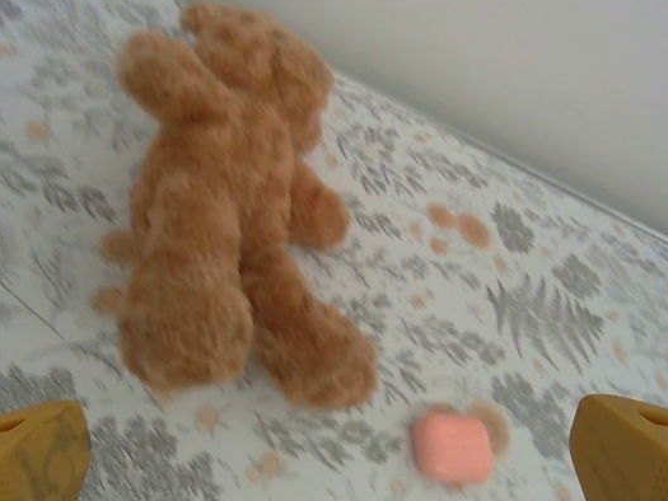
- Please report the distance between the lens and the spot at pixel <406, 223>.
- 46.7 cm
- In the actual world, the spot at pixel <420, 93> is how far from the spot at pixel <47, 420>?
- 58.5 cm
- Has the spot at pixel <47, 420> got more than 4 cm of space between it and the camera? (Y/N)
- Y
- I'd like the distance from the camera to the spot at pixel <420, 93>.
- 60.3 cm
